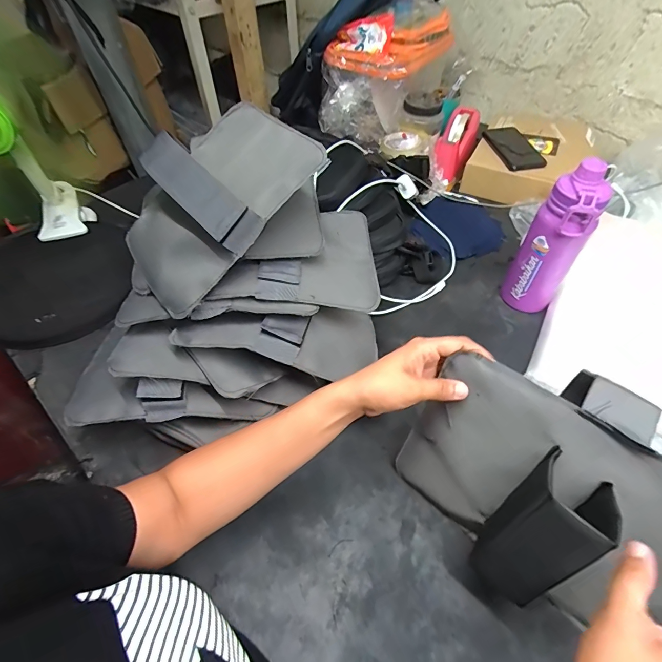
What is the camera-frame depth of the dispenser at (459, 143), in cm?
84.9
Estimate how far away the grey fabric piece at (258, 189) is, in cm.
46.3
